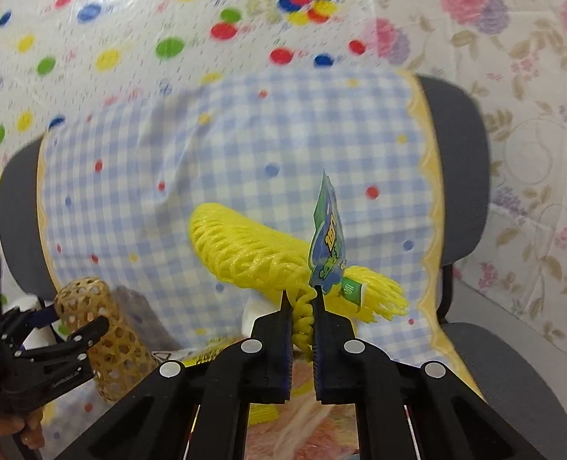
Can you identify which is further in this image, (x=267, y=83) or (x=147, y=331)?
(x=147, y=331)

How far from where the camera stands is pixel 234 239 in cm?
15.0

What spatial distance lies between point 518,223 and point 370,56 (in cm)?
48.3

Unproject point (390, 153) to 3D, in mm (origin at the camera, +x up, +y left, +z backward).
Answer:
(90, -124, -281)

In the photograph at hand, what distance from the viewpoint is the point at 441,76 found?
375 millimetres

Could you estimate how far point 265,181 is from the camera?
28.3cm

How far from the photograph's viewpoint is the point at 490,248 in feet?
1.233

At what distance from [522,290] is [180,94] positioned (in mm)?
609

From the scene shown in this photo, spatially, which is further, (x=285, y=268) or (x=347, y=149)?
(x=347, y=149)

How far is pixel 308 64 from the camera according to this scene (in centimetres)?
46.5

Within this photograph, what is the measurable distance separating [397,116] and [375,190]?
0.098 m

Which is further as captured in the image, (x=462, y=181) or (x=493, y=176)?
(x=493, y=176)

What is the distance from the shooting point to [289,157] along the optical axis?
0.924 ft

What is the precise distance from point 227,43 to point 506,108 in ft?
1.664

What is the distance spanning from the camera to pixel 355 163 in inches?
11.18

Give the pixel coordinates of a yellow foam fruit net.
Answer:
[251,254]

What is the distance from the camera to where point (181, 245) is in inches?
11.32

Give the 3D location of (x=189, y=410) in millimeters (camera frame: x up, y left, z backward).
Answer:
(-56, 30, -64)
